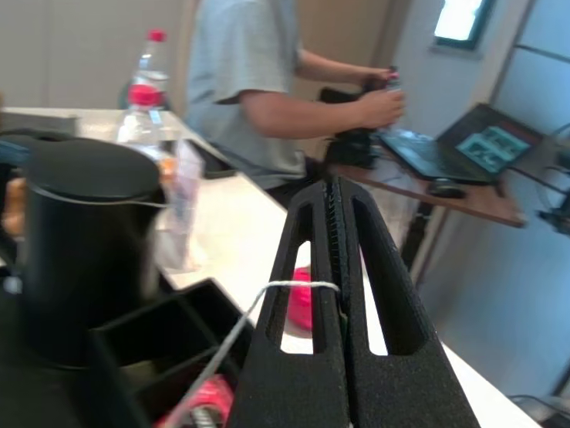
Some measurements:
Between the tall black kettle near (x=83, y=244) and the surface at (x=482, y=311), the one that comes first in depth is the tall black kettle near (x=83, y=244).
Between the surface at (x=350, y=110) and the surface at (x=508, y=307), the one that comes first in depth is the surface at (x=350, y=110).
Between the surface at (x=430, y=74) and the surface at (x=39, y=190), the one that comes first in depth is the surface at (x=39, y=190).
